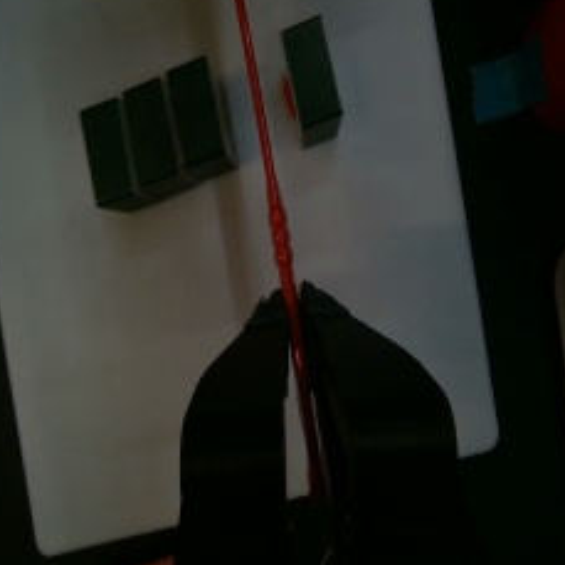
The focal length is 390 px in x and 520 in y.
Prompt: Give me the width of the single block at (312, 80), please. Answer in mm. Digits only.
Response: 18

